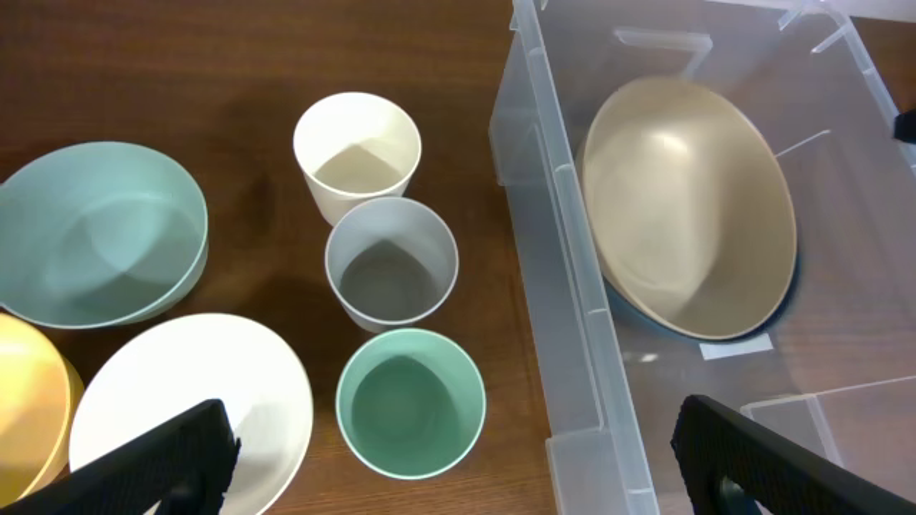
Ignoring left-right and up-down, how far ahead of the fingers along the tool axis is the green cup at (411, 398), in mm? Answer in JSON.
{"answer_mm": 172}

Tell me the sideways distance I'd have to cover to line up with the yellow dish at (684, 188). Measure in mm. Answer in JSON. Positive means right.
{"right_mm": 198}

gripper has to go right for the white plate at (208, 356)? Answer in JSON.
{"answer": false}

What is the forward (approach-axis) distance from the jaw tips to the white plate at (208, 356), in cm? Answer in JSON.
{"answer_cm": 15.9}

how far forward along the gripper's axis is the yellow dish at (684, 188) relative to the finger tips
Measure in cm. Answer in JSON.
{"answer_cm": 32.5}

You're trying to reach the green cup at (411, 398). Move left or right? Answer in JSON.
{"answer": "left"}

